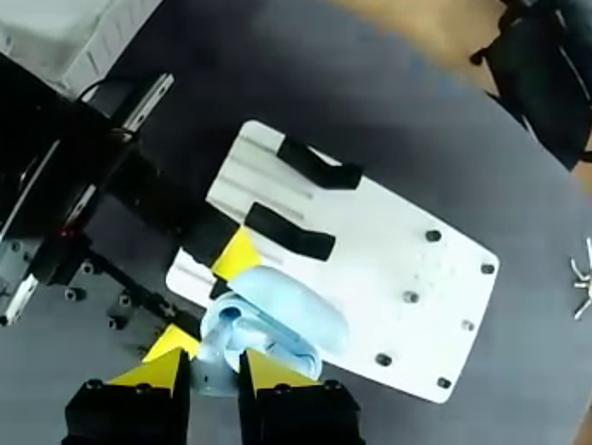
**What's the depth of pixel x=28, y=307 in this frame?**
0.246 m

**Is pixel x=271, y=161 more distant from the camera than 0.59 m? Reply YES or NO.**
NO

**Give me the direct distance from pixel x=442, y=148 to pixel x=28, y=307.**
0.428 m

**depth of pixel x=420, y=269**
0.323 m

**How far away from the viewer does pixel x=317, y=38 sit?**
0.341 m

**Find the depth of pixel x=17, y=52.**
0.268 m

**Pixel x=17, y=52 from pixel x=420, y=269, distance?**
0.465 m

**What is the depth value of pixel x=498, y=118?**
0.386 m

